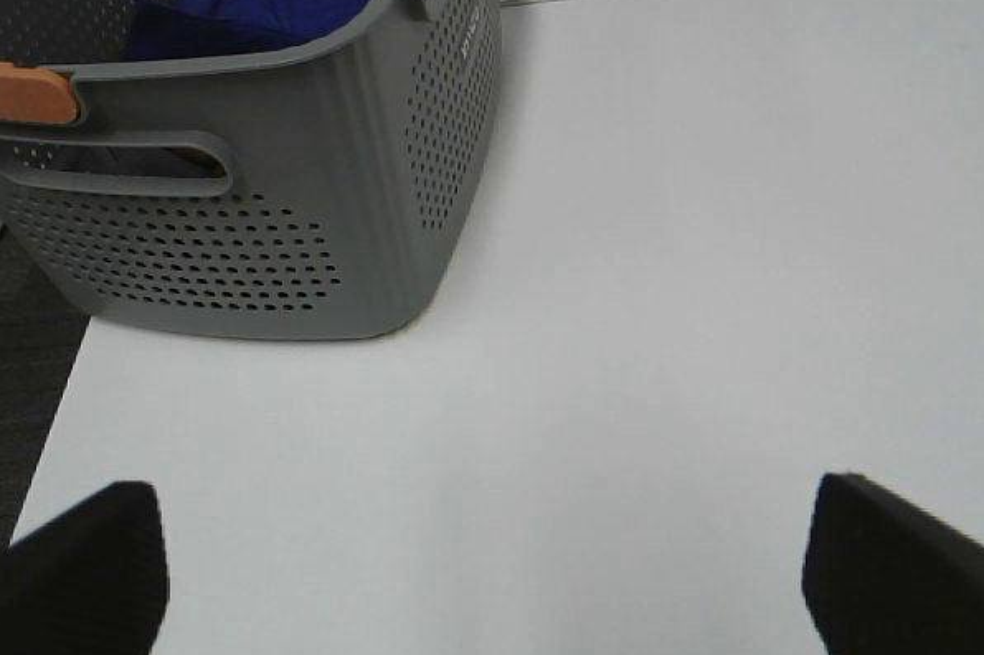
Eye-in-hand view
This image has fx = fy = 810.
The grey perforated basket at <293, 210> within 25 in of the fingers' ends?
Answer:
yes
